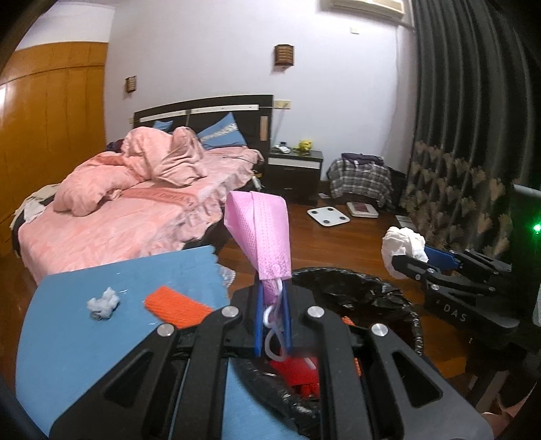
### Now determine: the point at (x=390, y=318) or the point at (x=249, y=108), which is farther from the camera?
point at (x=249, y=108)

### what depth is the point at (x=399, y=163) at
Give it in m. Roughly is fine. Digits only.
1.9

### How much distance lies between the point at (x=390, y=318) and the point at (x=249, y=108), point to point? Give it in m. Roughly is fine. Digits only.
2.1

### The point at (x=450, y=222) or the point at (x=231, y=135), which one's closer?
point at (x=450, y=222)

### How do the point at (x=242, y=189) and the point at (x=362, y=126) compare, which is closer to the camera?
point at (x=242, y=189)

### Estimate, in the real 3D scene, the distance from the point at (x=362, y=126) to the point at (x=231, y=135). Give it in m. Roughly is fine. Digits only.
1.3

